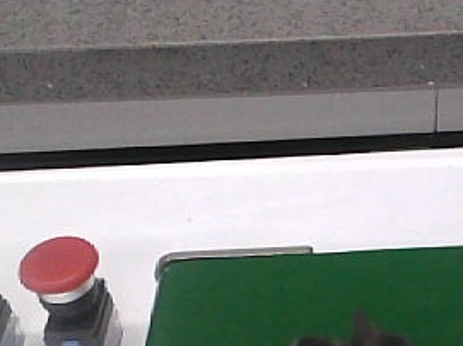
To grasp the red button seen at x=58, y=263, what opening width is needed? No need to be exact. approx. 4 cm
